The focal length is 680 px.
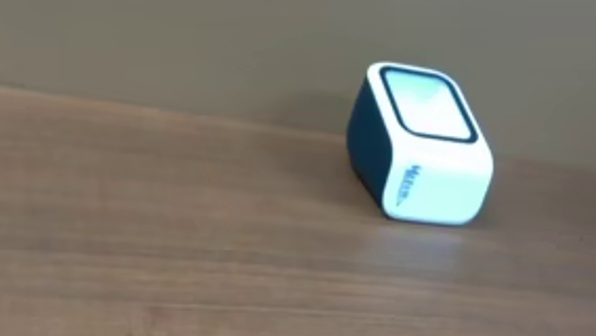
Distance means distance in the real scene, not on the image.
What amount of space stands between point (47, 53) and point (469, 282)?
384mm

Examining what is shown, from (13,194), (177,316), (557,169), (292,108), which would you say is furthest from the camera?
(557,169)

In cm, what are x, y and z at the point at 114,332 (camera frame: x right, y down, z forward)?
(-9.7, 8.7, 34.5)

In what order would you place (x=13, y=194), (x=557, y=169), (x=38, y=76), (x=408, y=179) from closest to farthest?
(x=13, y=194) → (x=408, y=179) → (x=38, y=76) → (x=557, y=169)

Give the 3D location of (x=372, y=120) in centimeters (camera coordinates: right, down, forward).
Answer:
(5.7, -3.7, 56.7)

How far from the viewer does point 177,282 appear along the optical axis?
1.312ft

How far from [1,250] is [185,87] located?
0.277 meters

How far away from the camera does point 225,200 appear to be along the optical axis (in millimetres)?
499

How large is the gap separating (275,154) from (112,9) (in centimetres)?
18.3

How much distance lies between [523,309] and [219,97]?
31.3 centimetres

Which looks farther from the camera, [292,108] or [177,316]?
[292,108]

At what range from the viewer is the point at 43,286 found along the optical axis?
1.180ft

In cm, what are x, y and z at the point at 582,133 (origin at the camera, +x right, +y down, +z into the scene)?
(28.7, -3.3, 75.3)

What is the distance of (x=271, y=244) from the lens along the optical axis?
1.525 feet

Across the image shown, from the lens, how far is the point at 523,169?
72.0cm

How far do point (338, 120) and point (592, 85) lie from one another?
0.843ft

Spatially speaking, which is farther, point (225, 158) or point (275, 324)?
point (225, 158)

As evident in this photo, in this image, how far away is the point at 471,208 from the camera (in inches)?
22.10

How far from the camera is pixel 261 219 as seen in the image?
0.490 metres

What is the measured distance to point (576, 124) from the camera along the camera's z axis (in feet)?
2.443

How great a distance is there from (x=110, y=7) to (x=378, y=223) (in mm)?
281

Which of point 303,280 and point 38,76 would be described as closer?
point 303,280

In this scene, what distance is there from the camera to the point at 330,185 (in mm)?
568
